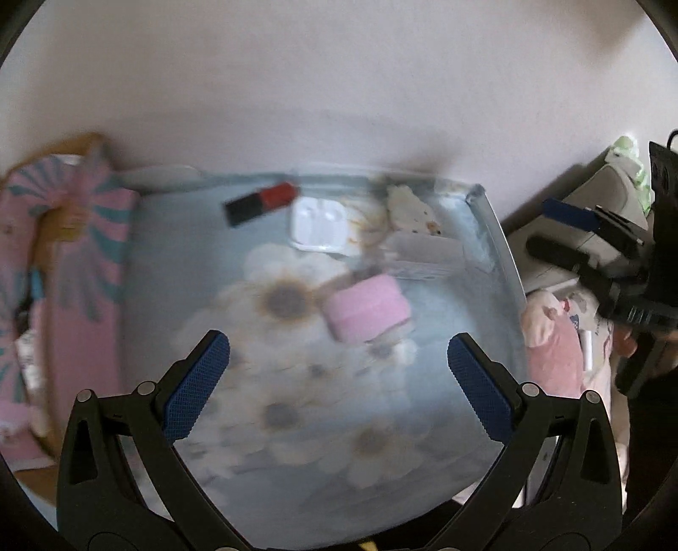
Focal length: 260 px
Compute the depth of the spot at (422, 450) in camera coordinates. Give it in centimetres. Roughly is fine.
21 cm.
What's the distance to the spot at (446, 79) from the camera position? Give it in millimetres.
168 mm.
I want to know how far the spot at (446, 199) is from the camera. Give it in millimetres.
344 mm.
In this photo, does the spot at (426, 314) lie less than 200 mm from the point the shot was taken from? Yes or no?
No.
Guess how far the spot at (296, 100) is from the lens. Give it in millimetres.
178 mm.
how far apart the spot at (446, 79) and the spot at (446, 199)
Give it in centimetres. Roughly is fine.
20 cm.
